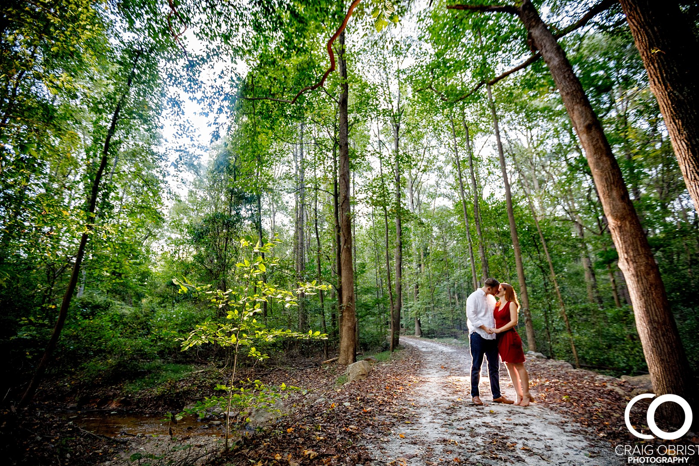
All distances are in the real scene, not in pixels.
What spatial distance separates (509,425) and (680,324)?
7192 millimetres

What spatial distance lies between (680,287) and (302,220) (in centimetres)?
1435

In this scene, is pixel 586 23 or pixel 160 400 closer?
pixel 586 23

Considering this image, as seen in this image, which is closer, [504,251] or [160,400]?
[160,400]

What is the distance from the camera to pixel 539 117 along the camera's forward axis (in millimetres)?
11004

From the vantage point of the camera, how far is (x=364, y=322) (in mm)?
15755

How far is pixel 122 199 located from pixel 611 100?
12.9 m

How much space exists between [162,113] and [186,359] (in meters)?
9.31

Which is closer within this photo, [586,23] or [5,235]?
[5,235]

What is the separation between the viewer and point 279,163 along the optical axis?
18.1m

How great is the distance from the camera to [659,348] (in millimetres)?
3352

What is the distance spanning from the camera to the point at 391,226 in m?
18.0

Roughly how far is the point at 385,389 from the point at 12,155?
7.09 meters

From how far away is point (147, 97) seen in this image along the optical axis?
21.6 ft

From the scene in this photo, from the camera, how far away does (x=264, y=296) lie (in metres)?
3.06

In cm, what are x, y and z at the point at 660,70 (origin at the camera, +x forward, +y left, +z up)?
(296, -341, 179)

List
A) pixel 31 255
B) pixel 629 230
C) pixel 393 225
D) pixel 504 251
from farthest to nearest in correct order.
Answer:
pixel 393 225
pixel 504 251
pixel 31 255
pixel 629 230

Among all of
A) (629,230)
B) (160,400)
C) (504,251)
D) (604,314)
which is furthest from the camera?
(504,251)

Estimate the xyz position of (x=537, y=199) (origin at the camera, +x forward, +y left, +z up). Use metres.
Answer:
(16.47, -11.53, 2.09)

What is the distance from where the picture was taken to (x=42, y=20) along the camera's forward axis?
3644 mm

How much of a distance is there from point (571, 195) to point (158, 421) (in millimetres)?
18684

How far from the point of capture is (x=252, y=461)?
8.67 ft

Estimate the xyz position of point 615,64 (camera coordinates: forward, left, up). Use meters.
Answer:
(6.63, -6.54, 4.17)
